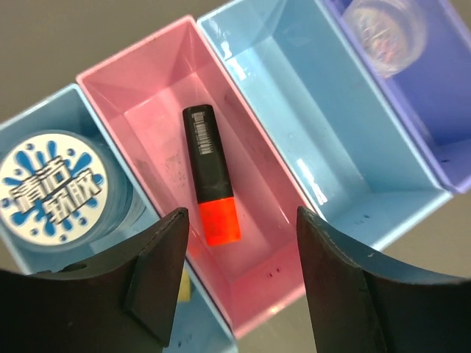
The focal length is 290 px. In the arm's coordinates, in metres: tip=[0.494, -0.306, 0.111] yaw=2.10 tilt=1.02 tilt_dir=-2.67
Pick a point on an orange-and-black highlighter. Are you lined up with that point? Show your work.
Orange-and-black highlighter: pixel (215, 194)
Going straight down, the gripper lands at: (234, 215)
Error right in the picture ~ -0.013 m
Error up in the picture ~ 0.015 m
Picture right, in the arm's axes = (cos(yaw), sin(yaw)) = (cos(2.10), sin(2.10)) = (-0.505, 0.863)
Picture up, in the arm's axes = (-sin(yaw), cos(yaw)) = (-0.863, -0.505)
Move = error right * picture right + error up * picture up = -0.013 * (-0.505, 0.863) + 0.015 * (-0.863, -0.505) = (-0.006, -0.019) m
New position = tip + move = (0.494, -0.306) + (-0.006, -0.019) = (0.488, -0.325) m
Length of the move = sqrt((-0.006)**2 + (-0.019)**2) = 0.01992 m
Lined up (within 0.02 m)? 0.01992 < 0.02, so yes
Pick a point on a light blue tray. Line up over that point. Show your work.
Light blue tray: pixel (365, 178)
Going straight down, the gripper lands at: (234, 215)
Error right in the picture ~ 0.110 m
Error up in the picture ~ 0.031 m
Picture right, in the arm's axes = (cos(yaw), sin(yaw)) = (cos(2.10), sin(2.10)) = (-0.505, 0.863)
Picture up, in the arm's axes = (-sin(yaw), cos(yaw)) = (-0.863, -0.505)
Move = error right * picture right + error up * picture up = 0.110 * (-0.505, 0.863) + 0.031 * (-0.863, -0.505) = (-0.082, 0.079) m
New position = tip + move = (0.494, -0.306) + (-0.082, 0.079) = (0.412, -0.227) m
Length of the move = sqrt((-0.082)**2 + 0.079**2) = 0.114 m
Lined up to begin with (within 0.02 m)? 0.114 >= 0.02, so no
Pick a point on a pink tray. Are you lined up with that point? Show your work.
Pink tray: pixel (140, 90)
Going straight down, the gripper lands at: (234, 215)
Error right in the picture ~ -0.069 m
Error up in the picture ~ 0.089 m
Picture right, in the arm's axes = (cos(yaw), sin(yaw)) = (cos(2.10), sin(2.10)) = (-0.505, 0.863)
Picture up, in the arm's axes = (-sin(yaw), cos(yaw)) = (-0.863, -0.505)
Move = error right * picture right + error up * picture up = -0.069 * (-0.505, 0.863) + 0.089 * (-0.863, -0.505) = (-0.042, -0.104) m
New position = tip + move = (0.494, -0.306) + (-0.042, -0.104) = (0.452, -0.410) m
Length of the move = sqrt((-0.042)**2 + (-0.104)**2) = 0.112 m
Lined up (within 0.02 m)? 0.112 >= 0.02, so no
